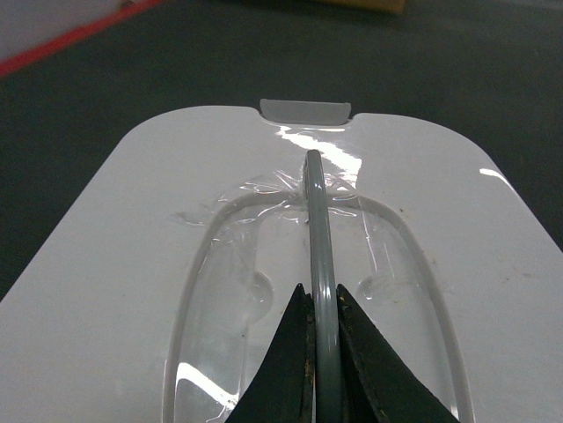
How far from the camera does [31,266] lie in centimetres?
13.5

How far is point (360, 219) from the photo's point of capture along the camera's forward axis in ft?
0.53

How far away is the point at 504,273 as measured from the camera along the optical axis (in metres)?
0.14

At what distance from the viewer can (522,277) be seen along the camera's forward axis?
0.461 feet

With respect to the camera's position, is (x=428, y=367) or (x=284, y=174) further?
(x=284, y=174)

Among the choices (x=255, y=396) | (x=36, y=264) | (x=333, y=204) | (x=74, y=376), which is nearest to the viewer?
(x=255, y=396)

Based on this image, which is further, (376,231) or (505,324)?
(376,231)

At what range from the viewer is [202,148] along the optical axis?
192mm

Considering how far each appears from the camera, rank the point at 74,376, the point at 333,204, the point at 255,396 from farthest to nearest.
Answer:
the point at 333,204 > the point at 74,376 > the point at 255,396

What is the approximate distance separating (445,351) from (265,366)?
7.7 cm

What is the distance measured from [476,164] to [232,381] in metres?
0.17

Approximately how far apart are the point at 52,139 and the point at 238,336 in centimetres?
40.1

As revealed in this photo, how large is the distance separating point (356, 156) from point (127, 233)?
121 mm

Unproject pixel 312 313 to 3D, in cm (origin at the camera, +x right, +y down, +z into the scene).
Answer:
(0.6, 2.2, 8.4)

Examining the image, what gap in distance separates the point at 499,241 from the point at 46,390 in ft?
0.58

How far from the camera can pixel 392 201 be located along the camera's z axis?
0.17m

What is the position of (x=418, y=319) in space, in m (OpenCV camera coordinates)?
(0.047, 0.036, 0.128)

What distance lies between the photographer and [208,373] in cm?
11.0

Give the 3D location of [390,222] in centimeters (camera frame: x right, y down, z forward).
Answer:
(4.7, 0.1, 16.2)

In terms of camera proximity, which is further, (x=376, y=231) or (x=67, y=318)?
(x=376, y=231)

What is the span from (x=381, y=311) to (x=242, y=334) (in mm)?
51

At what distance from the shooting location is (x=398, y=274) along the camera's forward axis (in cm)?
14.1

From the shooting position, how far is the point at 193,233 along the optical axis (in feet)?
0.48
